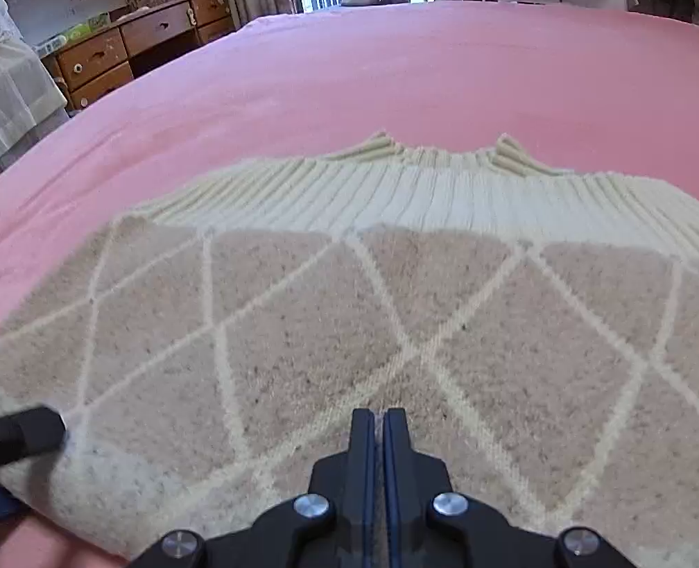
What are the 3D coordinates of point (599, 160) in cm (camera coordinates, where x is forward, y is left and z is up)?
(26.5, -18.3, 9.4)

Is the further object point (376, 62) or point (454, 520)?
point (376, 62)

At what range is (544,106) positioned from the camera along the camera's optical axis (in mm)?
346

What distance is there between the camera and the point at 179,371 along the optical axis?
0.501 feet

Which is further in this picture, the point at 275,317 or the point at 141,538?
the point at 275,317

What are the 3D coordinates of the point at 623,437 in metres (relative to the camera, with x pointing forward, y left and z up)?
(0.108, -0.087, -0.048)

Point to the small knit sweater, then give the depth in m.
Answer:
[430,360], 0.139 m

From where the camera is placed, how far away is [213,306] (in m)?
0.18

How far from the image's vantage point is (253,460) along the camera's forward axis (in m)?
0.12

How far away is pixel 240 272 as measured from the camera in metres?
0.19

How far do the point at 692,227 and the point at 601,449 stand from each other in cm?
15.6

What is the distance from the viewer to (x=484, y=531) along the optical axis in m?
0.07

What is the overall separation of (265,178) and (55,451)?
0.20 meters

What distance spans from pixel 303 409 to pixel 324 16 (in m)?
1.12

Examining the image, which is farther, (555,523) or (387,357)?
(387,357)

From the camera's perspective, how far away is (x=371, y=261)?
17.8 cm

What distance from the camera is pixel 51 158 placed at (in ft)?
1.59

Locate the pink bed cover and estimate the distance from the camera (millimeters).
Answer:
[514,62], 461 millimeters

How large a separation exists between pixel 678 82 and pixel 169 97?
0.74 meters
